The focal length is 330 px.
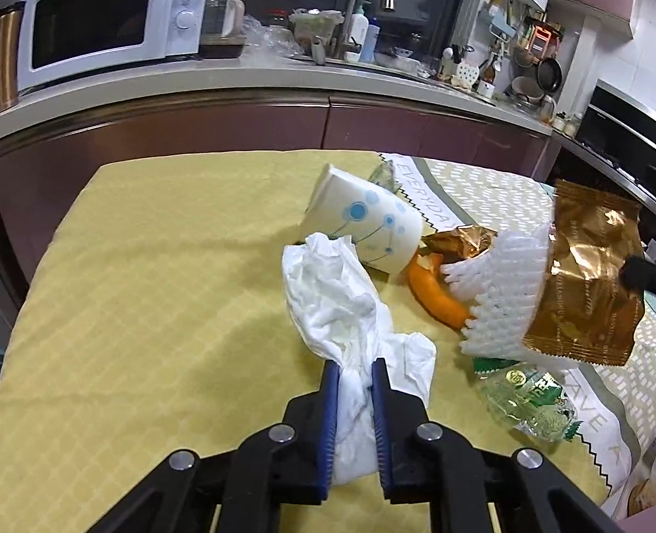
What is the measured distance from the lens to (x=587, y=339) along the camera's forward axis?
0.122 meters

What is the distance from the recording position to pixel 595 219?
134mm

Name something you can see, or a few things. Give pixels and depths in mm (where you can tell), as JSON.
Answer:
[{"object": "orange peel", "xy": [438, 293], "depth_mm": 214}, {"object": "yellow tablecloth", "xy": [163, 305], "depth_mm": 180}, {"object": "kitchen counter", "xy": [242, 81], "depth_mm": 526}, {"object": "crumpled white tissue", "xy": [342, 293], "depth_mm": 134}, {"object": "gold foil wrapper", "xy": [588, 289], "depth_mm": 126}, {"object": "clear green-printed wrapper", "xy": [530, 404]}]

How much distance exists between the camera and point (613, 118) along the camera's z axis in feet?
4.496

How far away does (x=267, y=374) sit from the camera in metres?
0.159

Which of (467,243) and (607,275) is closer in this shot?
(607,275)

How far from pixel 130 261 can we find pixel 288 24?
1.156m

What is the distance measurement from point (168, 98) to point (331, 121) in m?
0.361

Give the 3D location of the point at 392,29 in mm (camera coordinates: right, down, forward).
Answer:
(299, -1223, 1343)

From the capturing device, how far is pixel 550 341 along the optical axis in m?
0.132

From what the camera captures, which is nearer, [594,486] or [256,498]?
[256,498]

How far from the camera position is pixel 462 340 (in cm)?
19.9

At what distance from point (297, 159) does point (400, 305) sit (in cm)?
23.2

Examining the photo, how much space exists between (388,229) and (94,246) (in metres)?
0.216

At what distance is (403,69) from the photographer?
1.269 metres

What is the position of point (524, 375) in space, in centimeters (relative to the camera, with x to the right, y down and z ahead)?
(11.5, 6.4, 16.2)

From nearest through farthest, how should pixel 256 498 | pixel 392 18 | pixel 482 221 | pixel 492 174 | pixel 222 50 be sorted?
pixel 256 498 → pixel 482 221 → pixel 492 174 → pixel 222 50 → pixel 392 18

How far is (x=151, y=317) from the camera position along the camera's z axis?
171mm
